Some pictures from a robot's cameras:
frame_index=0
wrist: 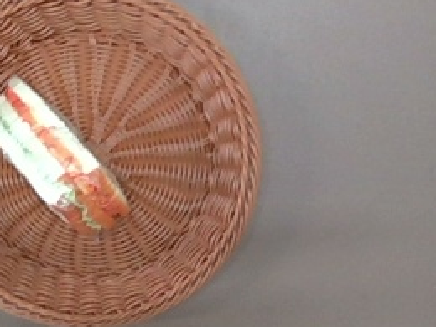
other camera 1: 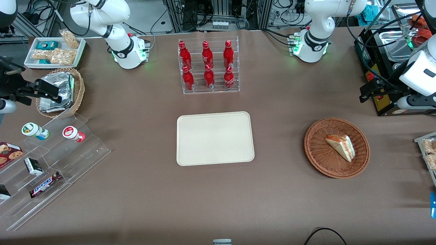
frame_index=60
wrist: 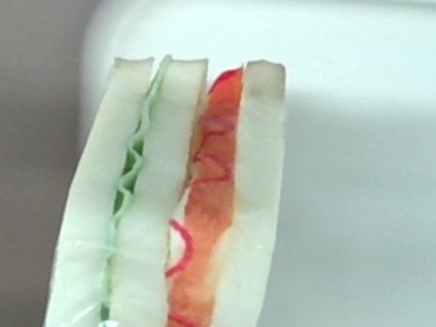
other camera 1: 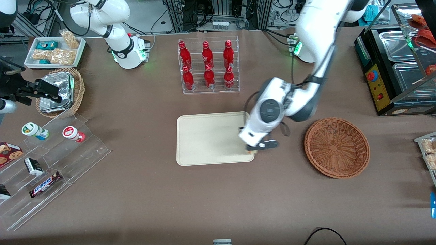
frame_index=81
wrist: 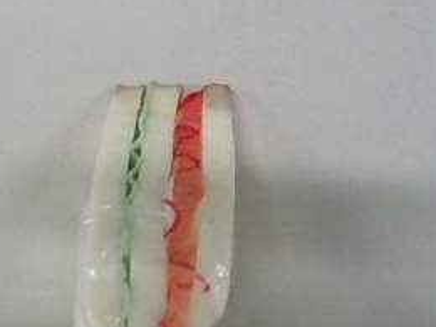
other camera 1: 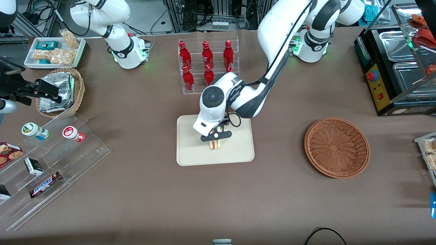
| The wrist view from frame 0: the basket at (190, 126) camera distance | 58.9 cm. |
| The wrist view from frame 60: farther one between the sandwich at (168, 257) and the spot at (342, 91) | The spot at (342, 91). |
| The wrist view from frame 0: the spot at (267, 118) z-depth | 60.3 cm. |
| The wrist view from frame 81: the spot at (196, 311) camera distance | 20.7 cm. |
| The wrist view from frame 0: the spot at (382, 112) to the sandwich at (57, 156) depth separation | 12.4 cm. |
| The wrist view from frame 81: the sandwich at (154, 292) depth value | 20.5 cm. |
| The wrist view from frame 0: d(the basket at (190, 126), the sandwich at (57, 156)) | 14.3 cm. |
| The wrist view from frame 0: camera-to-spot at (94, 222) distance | 50.0 cm. |
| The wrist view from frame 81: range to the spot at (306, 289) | 27.8 cm. |
